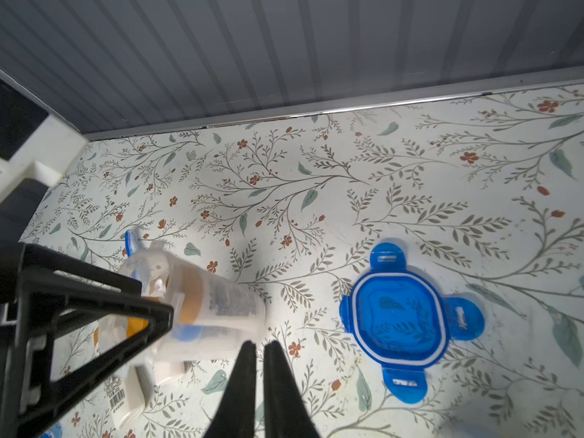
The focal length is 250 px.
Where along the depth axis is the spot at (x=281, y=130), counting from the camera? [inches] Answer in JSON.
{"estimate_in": 15.5}

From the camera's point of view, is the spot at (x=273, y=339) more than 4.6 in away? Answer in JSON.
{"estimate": true}

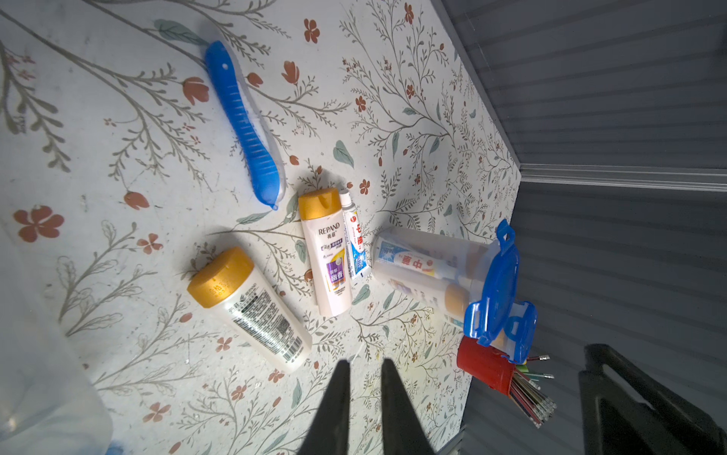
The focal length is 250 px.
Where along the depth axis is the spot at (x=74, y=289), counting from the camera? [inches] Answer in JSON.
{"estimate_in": 5.6}

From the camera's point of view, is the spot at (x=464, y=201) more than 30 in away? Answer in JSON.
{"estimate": false}

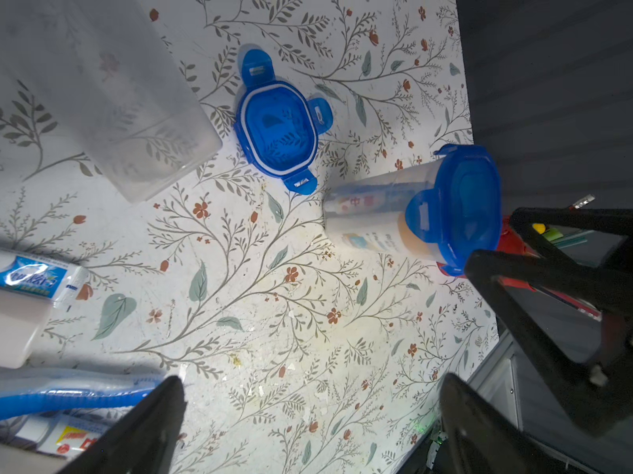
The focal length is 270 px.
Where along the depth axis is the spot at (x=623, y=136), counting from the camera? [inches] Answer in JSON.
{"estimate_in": 15.2}

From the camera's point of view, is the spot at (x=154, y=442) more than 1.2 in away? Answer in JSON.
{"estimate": true}

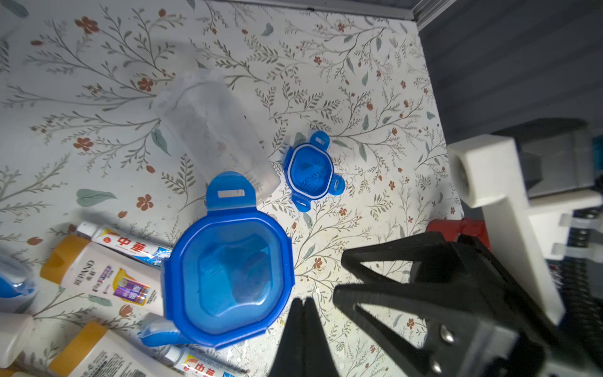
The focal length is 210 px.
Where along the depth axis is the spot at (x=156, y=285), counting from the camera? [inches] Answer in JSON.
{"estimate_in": 8.7}

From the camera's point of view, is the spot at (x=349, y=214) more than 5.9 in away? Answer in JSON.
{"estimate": true}

